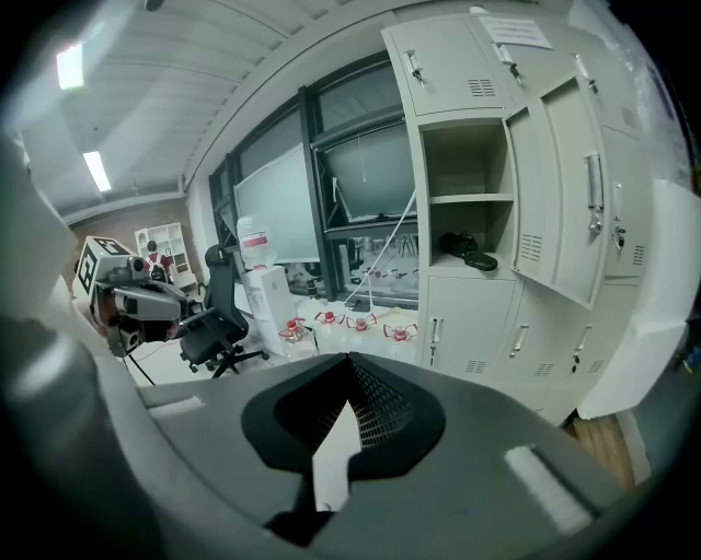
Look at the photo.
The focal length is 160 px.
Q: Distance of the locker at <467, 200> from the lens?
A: 0.4 m.
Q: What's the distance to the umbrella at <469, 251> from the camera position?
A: 0.5 m.
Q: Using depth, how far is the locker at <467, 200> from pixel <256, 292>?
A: 1.5 m.
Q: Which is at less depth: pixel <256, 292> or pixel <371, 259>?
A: Pixel <256, 292>.
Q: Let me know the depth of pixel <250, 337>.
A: 1.7 m.
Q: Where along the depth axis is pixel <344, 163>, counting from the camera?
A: 1.3 m.
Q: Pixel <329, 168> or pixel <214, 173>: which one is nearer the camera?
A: Pixel <329, 168>.
